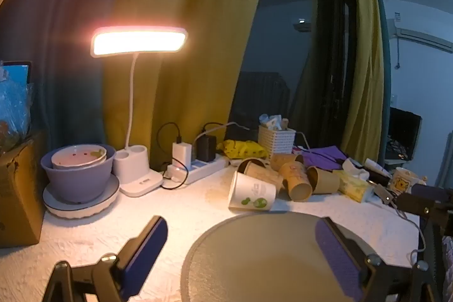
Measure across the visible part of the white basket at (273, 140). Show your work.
Physical span ≈ 12.5 cm
Edge pixels: (258, 141), (293, 144)
Span in the image = √((293 - 258)² + (144 - 141)²) = 35 px
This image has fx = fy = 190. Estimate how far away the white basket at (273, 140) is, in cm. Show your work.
Distance from the camera = focal length × physical span / span in the image = 190 × 12.5 / 35 = 67.9 cm
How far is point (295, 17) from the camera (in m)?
1.04
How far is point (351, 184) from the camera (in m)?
0.47
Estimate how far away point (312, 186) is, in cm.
46.6
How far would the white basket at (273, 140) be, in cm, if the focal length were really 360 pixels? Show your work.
Distance from the camera = focal length × physical span / span in the image = 360 × 12.5 / 35 = 128.6 cm
